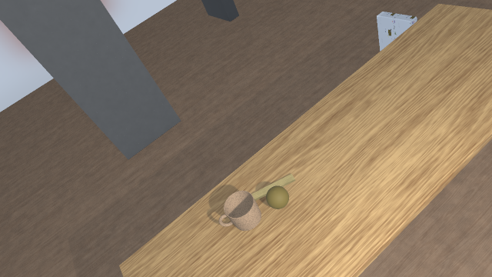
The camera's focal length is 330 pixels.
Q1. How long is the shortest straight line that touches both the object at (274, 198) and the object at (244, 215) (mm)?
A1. 29 mm

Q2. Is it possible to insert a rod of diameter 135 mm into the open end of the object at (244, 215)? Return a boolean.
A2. false

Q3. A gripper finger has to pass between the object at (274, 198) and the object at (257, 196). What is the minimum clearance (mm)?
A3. 25 mm

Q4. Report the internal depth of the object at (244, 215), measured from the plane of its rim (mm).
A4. 72 mm

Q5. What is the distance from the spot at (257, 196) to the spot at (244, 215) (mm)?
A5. 124 mm

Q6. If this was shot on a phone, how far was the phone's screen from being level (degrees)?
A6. 50 degrees

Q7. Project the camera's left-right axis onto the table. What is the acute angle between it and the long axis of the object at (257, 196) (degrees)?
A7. 18 degrees

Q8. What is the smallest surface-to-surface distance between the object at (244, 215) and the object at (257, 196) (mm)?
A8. 16 mm

